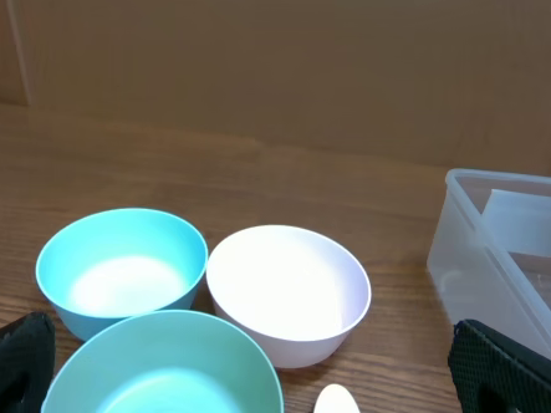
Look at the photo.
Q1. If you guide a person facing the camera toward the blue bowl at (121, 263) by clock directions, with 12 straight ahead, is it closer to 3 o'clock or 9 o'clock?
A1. 3 o'clock

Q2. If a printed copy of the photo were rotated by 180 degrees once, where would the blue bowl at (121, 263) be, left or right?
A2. right

